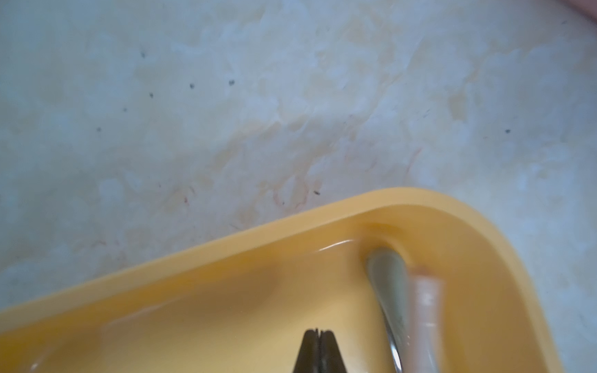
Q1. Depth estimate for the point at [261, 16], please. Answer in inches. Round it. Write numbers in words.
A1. five inches

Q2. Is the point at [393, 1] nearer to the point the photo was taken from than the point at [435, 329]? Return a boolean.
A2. false

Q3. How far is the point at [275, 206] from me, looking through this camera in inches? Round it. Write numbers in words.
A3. five inches

